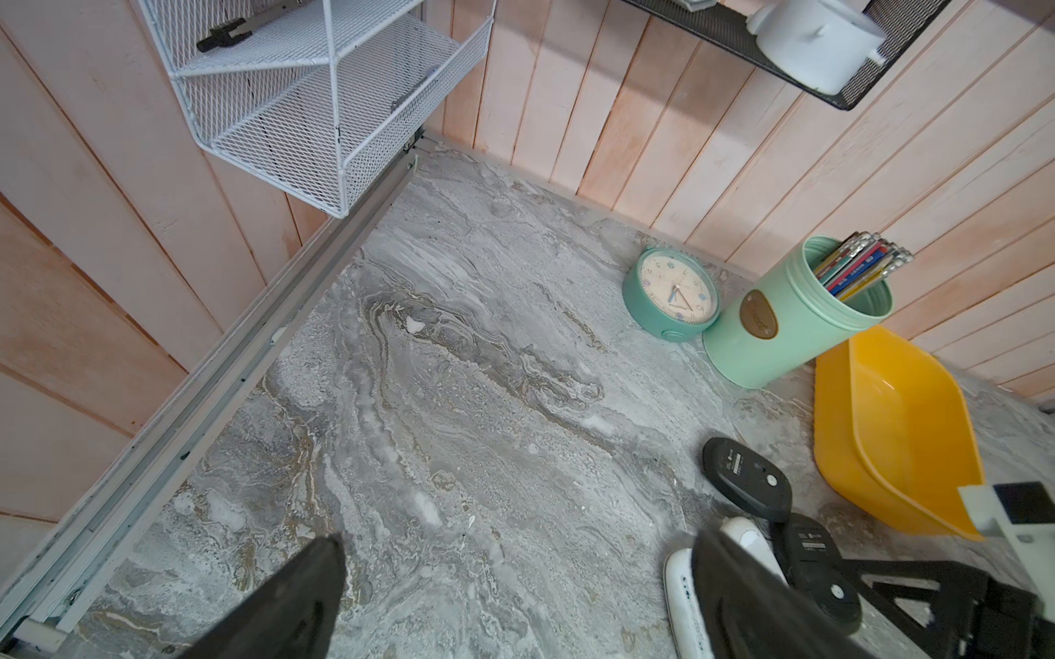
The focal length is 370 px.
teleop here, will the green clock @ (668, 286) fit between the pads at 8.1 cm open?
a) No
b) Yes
a

